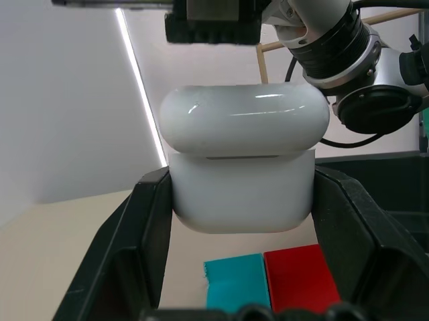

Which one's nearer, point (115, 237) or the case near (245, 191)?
Point (115, 237).
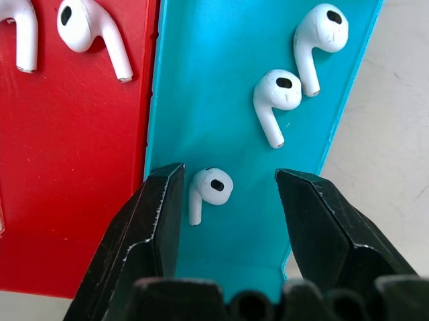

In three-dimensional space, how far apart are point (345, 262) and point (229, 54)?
0.081 m.
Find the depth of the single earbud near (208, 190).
0.110 m.
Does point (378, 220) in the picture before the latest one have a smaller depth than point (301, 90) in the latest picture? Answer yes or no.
Yes.
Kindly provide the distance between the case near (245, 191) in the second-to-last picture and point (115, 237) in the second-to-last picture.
0.041 m.
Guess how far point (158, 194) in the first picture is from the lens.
0.078 m.
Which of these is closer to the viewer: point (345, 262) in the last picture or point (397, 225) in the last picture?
Point (345, 262) in the last picture.
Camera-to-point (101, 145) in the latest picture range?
0.113 m.
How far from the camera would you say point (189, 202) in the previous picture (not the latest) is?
0.089 m.
